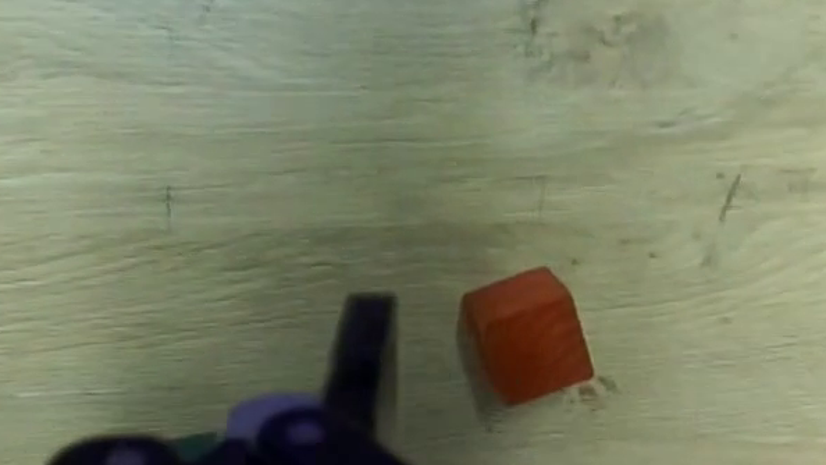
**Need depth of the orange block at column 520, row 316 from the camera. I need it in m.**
0.425 m

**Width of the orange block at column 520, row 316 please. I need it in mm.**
46 mm

